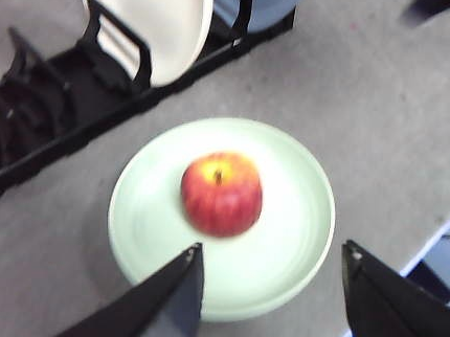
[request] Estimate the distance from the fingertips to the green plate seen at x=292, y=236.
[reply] 30.4 cm
